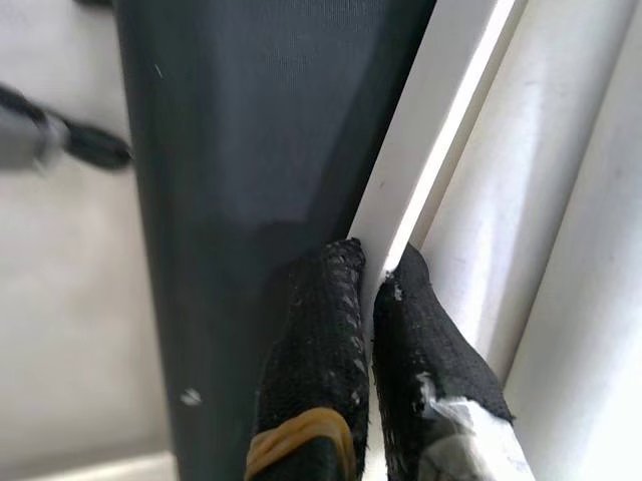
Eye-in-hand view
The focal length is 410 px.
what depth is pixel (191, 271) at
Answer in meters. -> 0.11 meters
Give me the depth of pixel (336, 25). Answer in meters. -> 0.11 meters
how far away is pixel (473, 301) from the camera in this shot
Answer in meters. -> 0.09 meters
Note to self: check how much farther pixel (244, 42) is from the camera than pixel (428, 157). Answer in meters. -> 0.02 meters
